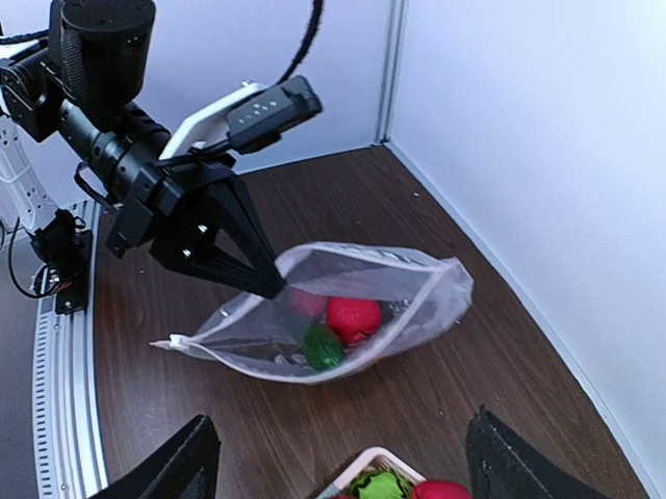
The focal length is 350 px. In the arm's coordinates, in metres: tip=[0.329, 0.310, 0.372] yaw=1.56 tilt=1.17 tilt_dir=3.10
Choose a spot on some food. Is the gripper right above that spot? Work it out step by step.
Food: at (355, 319)
Spot straight below the gripper: (321, 495)
Offset right in the image: about 0.039 m
Offset up in the image: about 0.218 m
Image right, in the arm's axes = (cos(yaw), sin(yaw)) = (cos(1.56), sin(1.56)) = (0.011, 1.000)
Image up, in the arm's axes = (-sin(yaw), cos(yaw)) = (-1.000, 0.011)
Move = offset right * image right + offset up * image up = 0.039 * (0.011, 1.000) + 0.218 * (-1.000, 0.011) = (-0.218, 0.041) m
Target = tip + move = (0.329, 0.310) + (-0.218, 0.041) = (0.111, 0.351) m
Length of the move = sqrt((-0.218)^2 + 0.041^2) = 0.222 m
Lined up (within 0.02 m)? 0.222 >= 0.02, so no
